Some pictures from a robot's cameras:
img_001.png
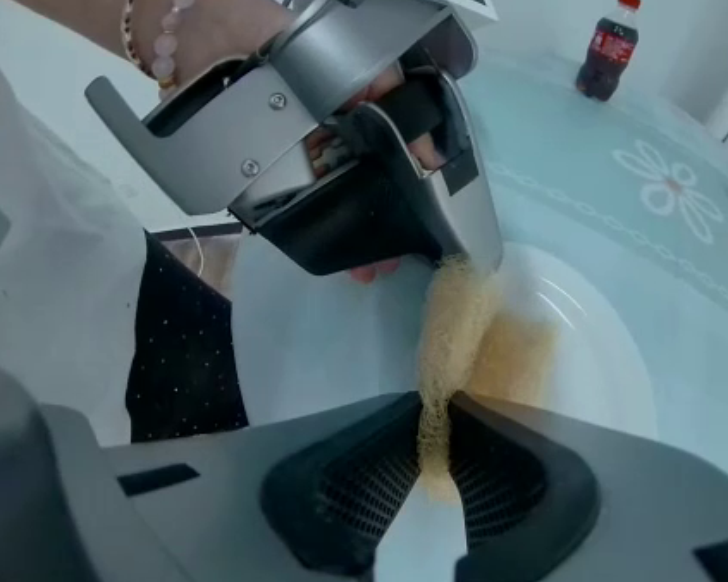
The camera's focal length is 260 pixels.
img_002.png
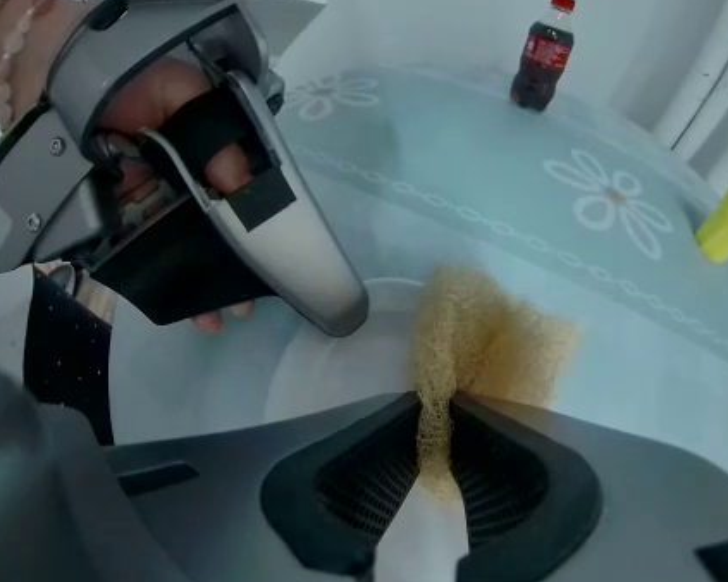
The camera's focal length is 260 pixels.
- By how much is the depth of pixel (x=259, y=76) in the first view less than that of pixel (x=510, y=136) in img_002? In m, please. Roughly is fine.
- 0.14 m
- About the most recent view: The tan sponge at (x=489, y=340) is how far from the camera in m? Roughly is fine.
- about 0.11 m
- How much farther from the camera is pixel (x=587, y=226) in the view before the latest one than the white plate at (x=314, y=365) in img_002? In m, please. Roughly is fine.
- 0.03 m
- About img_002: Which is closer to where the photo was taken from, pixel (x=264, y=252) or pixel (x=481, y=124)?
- pixel (x=264, y=252)
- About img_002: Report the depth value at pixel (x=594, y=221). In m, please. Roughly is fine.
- about 0.16 m
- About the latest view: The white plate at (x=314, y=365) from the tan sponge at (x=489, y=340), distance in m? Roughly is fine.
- about 0.08 m
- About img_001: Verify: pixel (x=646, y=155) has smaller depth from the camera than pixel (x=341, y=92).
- no
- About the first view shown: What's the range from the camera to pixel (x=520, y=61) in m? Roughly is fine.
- about 0.28 m
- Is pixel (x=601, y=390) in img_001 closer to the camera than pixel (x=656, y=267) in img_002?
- yes
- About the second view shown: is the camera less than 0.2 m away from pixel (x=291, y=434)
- yes
